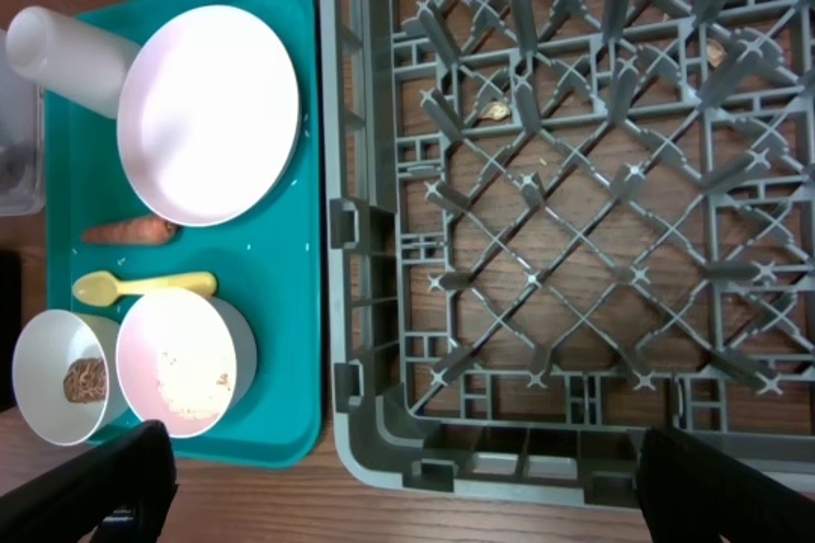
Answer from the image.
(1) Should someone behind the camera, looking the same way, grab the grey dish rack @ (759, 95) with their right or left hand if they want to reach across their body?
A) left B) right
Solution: A) left
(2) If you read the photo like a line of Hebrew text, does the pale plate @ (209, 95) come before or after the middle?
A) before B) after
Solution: B) after
